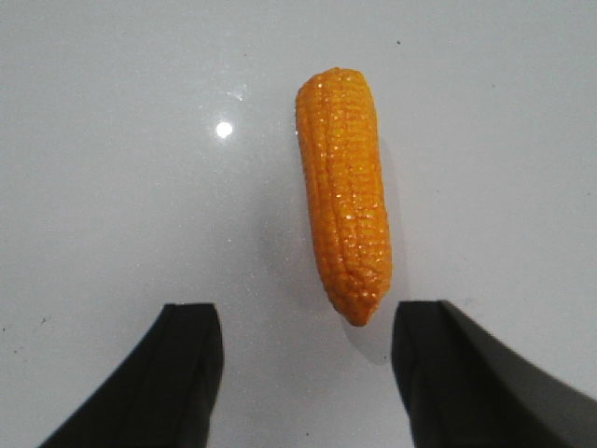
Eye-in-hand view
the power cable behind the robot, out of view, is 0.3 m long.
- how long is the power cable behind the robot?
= 0.3 m
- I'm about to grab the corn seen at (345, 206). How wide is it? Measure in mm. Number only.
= 37
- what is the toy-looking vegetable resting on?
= it's lying on a plain grey surface.
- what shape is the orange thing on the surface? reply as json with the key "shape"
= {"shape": "long and rounded, tapering at one end"}
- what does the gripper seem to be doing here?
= reaching to pick up the corn
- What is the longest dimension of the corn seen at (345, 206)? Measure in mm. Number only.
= 132
